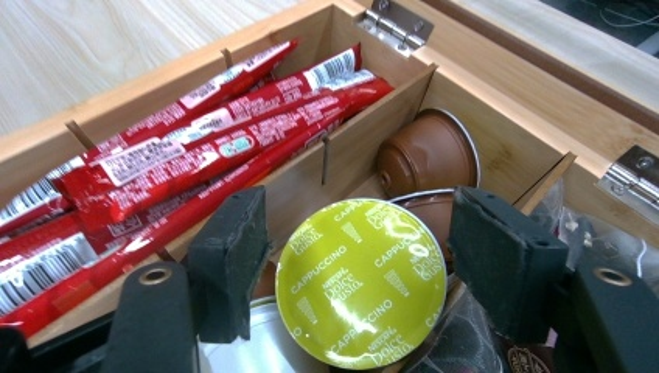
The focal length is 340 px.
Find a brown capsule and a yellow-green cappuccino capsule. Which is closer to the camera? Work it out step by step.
Brown capsule: at (426, 151), depth: about 15.4 cm
Yellow-green cappuccino capsule: at (361, 289), depth: about 10.0 cm
Compare the depths: 10.0 < 15.4
Answer: yellow-green cappuccino capsule
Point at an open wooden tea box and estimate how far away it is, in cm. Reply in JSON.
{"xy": [485, 104], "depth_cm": 14.8}
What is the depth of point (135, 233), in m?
0.106
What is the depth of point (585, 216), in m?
0.137
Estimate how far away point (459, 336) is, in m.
0.106
